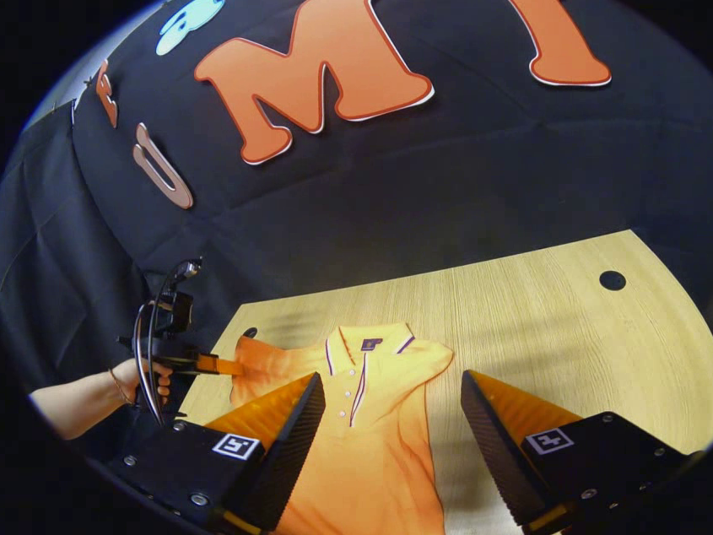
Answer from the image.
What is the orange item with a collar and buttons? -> It is a polo shirt.
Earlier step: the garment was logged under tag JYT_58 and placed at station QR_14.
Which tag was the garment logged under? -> Tag JYT_58
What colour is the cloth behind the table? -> The cloth is black.
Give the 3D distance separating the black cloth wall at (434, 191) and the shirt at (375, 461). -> ~47.2 cm.
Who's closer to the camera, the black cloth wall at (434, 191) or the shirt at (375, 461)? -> The shirt.
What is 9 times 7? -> 9 times 7 is 63.
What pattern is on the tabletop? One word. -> Woodgrain
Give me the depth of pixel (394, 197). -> ~45.0 cm.
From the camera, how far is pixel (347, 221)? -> ~51.2 cm.
